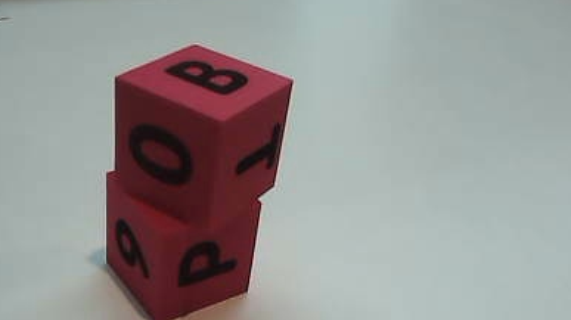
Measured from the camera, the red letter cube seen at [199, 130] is 24.3cm away.
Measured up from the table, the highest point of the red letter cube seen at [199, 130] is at 10.2cm.
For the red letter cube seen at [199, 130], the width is 6.7cm.
